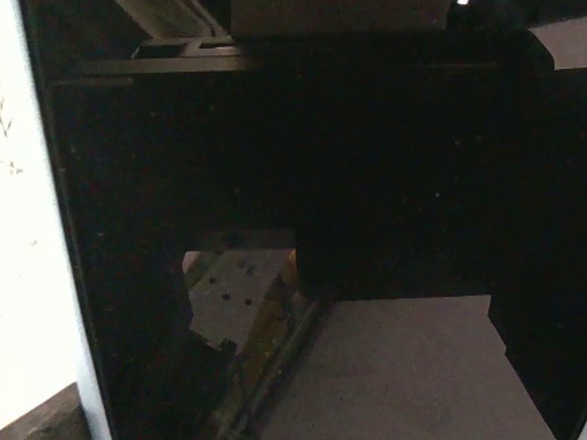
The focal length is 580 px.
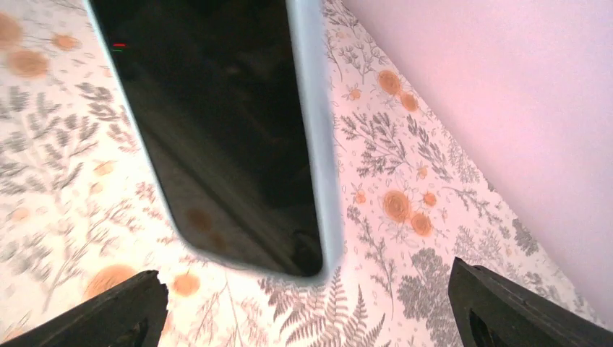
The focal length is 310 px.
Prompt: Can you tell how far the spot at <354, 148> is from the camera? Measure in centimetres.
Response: Roughly 38.8 cm

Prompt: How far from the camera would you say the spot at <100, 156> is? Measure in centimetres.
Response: Roughly 28.1 cm

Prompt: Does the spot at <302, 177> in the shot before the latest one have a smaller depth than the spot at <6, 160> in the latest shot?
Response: Yes

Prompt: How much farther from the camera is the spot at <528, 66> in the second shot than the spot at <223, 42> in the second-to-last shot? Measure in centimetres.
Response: 28.4 cm

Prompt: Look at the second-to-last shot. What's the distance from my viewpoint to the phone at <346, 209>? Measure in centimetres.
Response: Roughly 6.9 cm

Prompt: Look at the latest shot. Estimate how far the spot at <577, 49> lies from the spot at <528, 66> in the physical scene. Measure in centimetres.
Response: Roughly 4.4 cm

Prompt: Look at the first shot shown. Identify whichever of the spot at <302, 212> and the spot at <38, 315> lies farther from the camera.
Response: The spot at <38, 315>

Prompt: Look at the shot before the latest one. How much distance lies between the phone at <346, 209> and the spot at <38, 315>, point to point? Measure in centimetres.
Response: Roughly 15.0 cm

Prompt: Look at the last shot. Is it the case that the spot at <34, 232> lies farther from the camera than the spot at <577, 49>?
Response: No

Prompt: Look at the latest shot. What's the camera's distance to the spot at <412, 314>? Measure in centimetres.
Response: Roughly 35.1 cm

